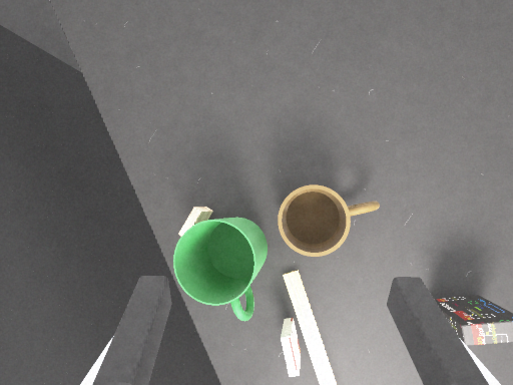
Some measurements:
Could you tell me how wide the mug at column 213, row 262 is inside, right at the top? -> 8.5 cm
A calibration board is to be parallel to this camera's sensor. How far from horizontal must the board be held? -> 9 degrees
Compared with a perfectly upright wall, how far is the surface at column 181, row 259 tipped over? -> 0 degrees
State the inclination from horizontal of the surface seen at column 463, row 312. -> 90 degrees
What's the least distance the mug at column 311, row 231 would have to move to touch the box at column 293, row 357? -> 9.7 cm
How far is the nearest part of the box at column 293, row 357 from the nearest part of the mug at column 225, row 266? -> 4.1 cm
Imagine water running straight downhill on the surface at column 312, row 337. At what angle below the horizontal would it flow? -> 0 degrees
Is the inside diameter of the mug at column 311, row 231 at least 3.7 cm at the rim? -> yes
